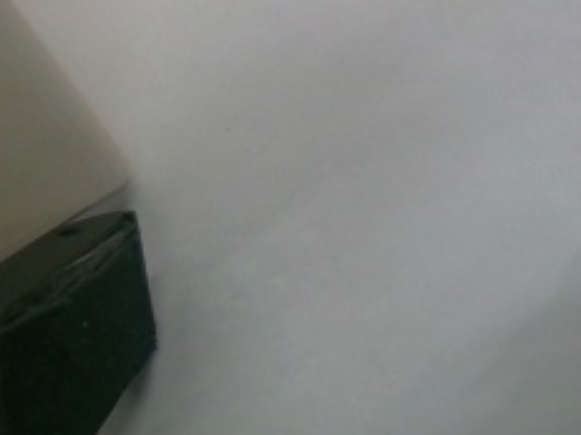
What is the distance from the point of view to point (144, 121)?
0.441ft

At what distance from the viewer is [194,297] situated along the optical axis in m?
0.111

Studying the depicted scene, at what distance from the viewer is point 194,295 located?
0.111m

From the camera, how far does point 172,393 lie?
0.093m

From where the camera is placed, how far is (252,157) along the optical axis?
0.423 feet

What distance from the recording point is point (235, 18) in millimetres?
143

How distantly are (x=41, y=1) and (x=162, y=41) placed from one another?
3.3 centimetres

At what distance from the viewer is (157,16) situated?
0.145 meters

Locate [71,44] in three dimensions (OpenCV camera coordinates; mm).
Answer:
(-52, -42, 144)

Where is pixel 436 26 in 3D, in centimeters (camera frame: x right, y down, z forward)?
(3.8, -4.9, 13.8)

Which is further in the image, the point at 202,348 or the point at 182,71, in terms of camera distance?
the point at 182,71

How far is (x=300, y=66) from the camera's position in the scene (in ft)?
0.448

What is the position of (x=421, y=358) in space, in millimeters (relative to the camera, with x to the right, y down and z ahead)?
(27, 29, 110)

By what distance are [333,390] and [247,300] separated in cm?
2.6

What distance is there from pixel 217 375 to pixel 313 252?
3.2 cm

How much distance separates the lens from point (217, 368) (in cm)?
11.1

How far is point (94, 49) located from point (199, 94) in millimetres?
29

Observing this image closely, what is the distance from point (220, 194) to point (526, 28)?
8.9 cm

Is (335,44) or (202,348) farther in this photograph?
(335,44)
